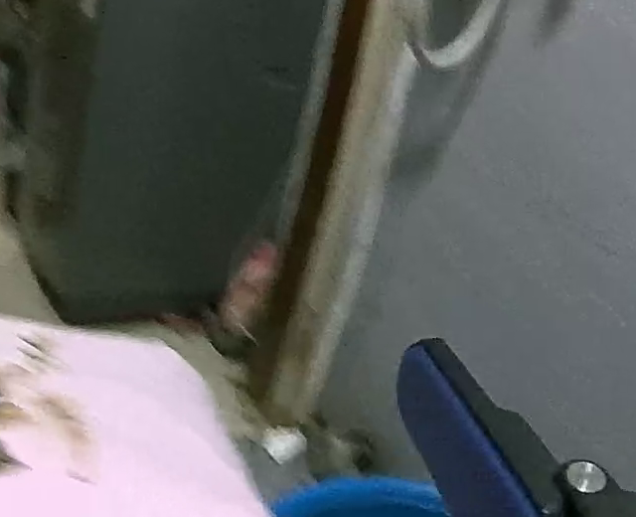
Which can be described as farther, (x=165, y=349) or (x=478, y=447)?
(x=165, y=349)

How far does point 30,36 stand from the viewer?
54.23 inches

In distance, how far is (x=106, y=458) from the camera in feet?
0.95

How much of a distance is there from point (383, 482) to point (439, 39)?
674 millimetres

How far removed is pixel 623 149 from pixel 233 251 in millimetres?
873

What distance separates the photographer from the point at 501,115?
2.890ft

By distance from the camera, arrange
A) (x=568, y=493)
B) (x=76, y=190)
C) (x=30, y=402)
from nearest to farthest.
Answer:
(x=568, y=493) → (x=30, y=402) → (x=76, y=190)

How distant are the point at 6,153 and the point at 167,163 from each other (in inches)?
24.27

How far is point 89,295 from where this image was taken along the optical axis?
1.22m

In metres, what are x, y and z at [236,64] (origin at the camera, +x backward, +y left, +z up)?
(-1.156, 0.154, 0.382)

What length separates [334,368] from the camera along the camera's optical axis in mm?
1145

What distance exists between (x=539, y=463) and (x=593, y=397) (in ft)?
2.52

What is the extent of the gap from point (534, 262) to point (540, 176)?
4.68 inches

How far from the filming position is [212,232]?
1.29m

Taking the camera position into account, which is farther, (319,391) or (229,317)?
(229,317)

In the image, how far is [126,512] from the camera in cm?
26.4

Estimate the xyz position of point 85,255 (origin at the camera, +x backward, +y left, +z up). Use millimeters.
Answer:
(-1158, 460, 2)

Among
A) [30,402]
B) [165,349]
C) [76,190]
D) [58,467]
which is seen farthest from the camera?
[76,190]

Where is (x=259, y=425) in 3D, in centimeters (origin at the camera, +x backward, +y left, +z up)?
(-114.7, 9.9, -32.0)

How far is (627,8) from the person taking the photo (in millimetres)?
684

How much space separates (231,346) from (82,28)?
2.420 feet

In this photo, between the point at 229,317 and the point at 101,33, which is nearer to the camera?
the point at 101,33

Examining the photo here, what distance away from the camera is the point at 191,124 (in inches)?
45.37
